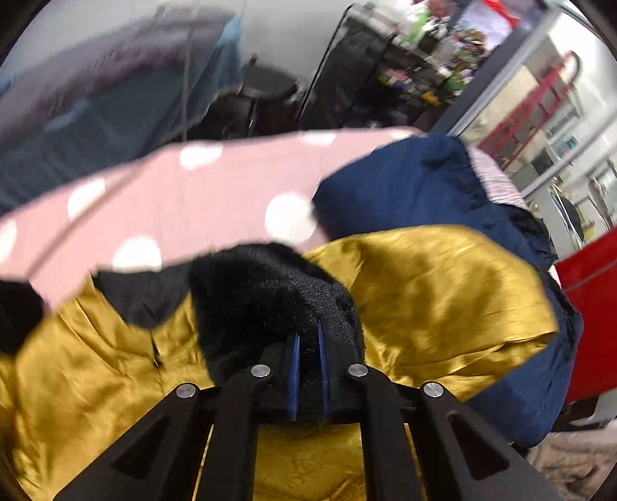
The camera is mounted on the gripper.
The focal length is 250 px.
further back: the pink dotted sheet near (183, 199) or the spot at pixel (169, 288):
The pink dotted sheet near (183, 199).
distance from the pink dotted sheet near (183, 199) to the navy garment near (410, 191):
11.5 inches.
the navy garment near (410, 191) depth value:
11.5 inches.
the spot at pixel (121, 367) z distance from camera:
6.4 inches.
the spot at pixel (342, 177) distance to camera:
11.6 inches.
the spot at pixel (104, 299) distance from viewpoint:
7.3 inches.
distance between the spot at pixel (342, 177) and the spot at pixel (241, 226):
5.4 inches.
the spot at pixel (241, 226) distance to camera:
11.4 inches.
